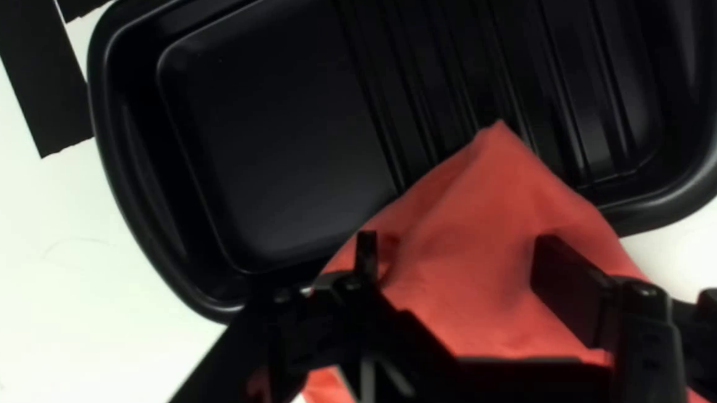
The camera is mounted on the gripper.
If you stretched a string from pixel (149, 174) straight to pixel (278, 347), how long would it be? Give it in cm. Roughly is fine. approx. 14 cm
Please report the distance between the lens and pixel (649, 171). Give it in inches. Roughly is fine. approx. 7 in
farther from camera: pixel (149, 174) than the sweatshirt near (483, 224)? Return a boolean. true
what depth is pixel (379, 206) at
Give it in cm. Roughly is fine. approx. 21 cm
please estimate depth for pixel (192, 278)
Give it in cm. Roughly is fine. approx. 22 cm
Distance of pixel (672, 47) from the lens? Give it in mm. approx. 157 mm
